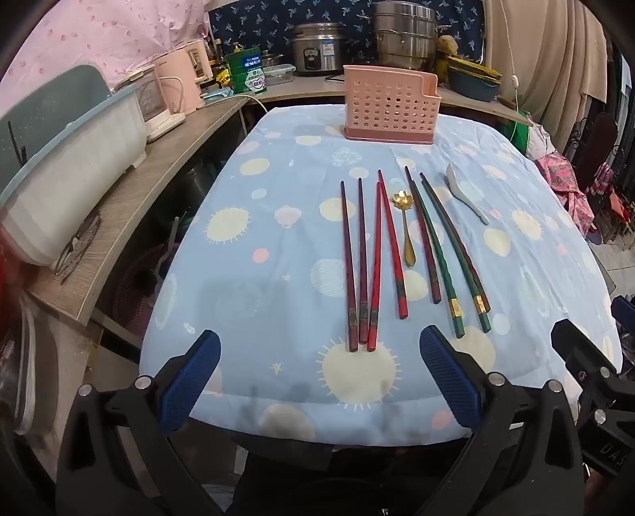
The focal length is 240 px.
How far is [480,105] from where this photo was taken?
0.601m

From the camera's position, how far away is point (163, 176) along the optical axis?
13.22 inches

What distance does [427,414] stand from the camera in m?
0.157

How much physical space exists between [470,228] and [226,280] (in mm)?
307

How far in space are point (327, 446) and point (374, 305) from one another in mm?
147

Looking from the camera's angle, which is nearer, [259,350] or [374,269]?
[259,350]

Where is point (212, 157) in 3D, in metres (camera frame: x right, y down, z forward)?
(-0.349, -0.332, 0.708)

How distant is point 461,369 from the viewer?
7.1cm

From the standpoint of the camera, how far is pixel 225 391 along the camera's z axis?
0.185 meters

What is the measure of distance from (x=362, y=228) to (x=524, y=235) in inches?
9.73

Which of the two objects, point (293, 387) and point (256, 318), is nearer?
point (293, 387)

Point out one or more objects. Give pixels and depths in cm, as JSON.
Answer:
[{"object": "small gold spoon", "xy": [404, 226], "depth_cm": 28.3}, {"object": "chopsticks", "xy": [363, 261], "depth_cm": 25.4}]

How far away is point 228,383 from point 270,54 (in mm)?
1343

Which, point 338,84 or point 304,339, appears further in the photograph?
point 338,84

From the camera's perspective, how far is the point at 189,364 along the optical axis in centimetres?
7.8

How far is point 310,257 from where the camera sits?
26.3cm

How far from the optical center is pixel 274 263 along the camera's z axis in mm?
262

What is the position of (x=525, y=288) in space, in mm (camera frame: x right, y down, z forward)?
(250, 37, 213)
